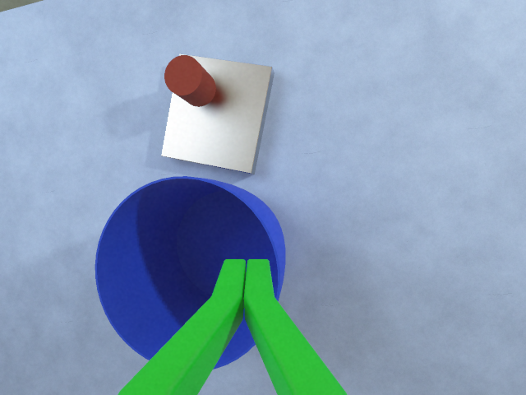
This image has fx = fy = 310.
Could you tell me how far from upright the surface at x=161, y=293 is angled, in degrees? 5 degrees
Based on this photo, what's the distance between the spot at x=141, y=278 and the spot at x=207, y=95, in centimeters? 18 centimetres
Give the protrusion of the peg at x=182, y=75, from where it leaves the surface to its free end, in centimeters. 4 centimetres
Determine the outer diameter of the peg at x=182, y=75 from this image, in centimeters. 4 centimetres
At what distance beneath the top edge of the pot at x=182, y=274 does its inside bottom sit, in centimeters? 11 centimetres
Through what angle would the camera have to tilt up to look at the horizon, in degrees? 80 degrees
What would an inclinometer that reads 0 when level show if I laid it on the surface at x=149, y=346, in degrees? 89 degrees
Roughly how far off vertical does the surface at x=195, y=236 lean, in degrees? 90 degrees
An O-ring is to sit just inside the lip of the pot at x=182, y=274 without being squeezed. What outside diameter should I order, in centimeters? 13 centimetres
